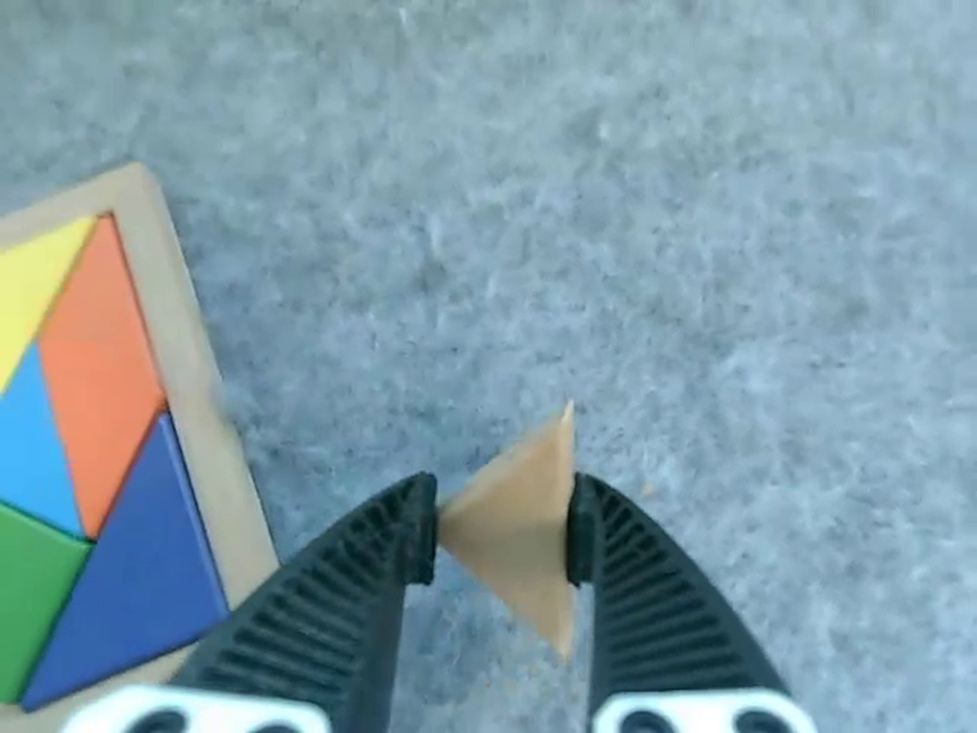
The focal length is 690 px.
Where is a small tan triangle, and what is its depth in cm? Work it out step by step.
Position in the image: (504, 526)
Edge pixels: (438, 529), (565, 530)
Apparent size = √((565 − 438)² + (530 − 529)²) = 127 px
True size ≈ 2.3 cm
Depth = focal length × true size ÷ apparent size = 690 × 2.3 ÷ 127 = 12.5 cm
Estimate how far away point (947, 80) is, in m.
0.161
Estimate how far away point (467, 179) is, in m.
0.167
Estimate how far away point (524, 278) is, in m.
0.160
